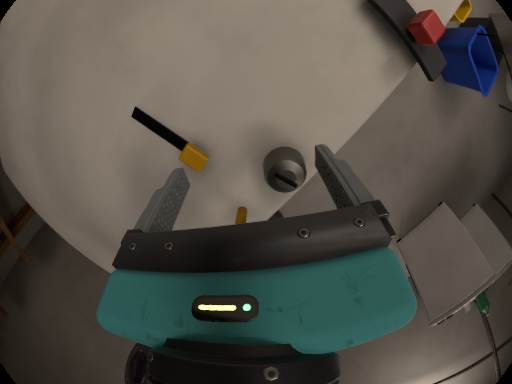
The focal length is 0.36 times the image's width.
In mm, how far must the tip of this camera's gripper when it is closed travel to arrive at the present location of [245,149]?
88

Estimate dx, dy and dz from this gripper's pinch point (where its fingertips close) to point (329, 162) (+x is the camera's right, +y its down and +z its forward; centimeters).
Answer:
(5.5, 0.2, -3.5)

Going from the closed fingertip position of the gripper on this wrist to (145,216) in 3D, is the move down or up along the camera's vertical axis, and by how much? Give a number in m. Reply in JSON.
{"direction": "down", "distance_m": 0.037}

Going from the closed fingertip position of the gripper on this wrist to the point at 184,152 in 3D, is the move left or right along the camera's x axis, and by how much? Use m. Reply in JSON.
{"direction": "left", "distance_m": 0.084}

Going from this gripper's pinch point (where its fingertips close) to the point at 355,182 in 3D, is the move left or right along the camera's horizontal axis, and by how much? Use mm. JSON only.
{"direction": "right", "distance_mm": 62}

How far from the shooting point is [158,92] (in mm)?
189

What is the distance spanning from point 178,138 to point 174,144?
0.01 meters

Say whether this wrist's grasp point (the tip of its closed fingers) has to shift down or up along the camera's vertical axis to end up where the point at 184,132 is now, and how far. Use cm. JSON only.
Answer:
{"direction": "up", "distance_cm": 5.6}

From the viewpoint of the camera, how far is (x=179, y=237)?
0.07 m

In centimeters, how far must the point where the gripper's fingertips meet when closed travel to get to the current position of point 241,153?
9.0

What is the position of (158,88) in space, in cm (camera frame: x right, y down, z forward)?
(-12.3, -13.1, 18.6)

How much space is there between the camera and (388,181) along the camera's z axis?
1.13 metres

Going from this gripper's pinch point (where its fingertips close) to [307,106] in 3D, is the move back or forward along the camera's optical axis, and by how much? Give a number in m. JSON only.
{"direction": "forward", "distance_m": 0.044}

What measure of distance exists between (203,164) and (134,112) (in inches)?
5.02

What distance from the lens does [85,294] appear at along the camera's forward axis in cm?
110.8

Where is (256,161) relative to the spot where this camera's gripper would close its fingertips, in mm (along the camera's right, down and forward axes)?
(7, -18, 90)

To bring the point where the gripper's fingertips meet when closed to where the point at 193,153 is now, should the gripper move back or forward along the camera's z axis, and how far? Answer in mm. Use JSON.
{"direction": "forward", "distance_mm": 68}

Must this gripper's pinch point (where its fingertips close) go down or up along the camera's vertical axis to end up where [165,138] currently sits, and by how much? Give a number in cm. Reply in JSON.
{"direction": "up", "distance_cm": 5.1}

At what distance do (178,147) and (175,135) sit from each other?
0.057 feet

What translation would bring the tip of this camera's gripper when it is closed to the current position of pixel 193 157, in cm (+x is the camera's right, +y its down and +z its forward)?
(-7.2, -2.2, 7.1)
